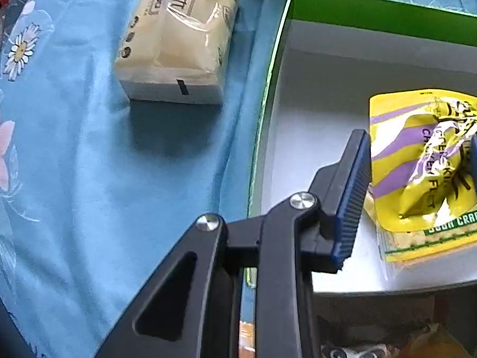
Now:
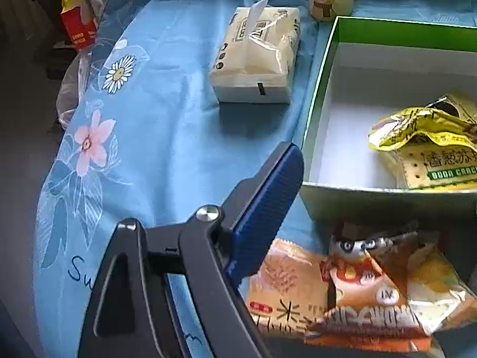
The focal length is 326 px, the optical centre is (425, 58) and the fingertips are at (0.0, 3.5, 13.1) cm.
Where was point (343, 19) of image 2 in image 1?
out of view
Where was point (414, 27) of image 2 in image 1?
[393, 7]
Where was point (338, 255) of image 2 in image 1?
out of view
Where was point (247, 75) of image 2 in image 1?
[161, 69]
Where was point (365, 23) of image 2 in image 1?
out of view
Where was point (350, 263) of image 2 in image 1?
out of view
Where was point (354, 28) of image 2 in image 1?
[315, 3]
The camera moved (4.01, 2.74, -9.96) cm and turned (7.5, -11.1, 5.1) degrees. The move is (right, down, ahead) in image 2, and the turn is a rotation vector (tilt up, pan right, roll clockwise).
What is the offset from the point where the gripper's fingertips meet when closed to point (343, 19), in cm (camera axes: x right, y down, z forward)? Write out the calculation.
Match in image 1: out of view, so can't triangulate
Depth by eye ≈ 34.5 cm
Right of the camera ≈ -8.9 cm
Down from the camera ≈ -4.2 cm
From the fingertips = (right, down, depth) - fingertips = (-8.9, -4.2, 34.5) - (0.0, 3.5, 13.1) = (-8.9, -7.7, 21.4) cm
Would closing now pinch that exact spot? no
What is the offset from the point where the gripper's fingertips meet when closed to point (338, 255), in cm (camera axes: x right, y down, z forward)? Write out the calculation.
Match in image 1: out of view, so can't triangulate
Depth by eye ≈ 18.7 cm
Right of the camera ≈ -5.9 cm
Down from the camera ≈ 13.4 cm
From the fingertips = (right, down, depth) - fingertips = (-5.9, 13.4, 18.7) - (0.0, 3.5, 13.1) = (-5.9, 9.9, 5.6) cm
Would closing now pinch that exact spot? no
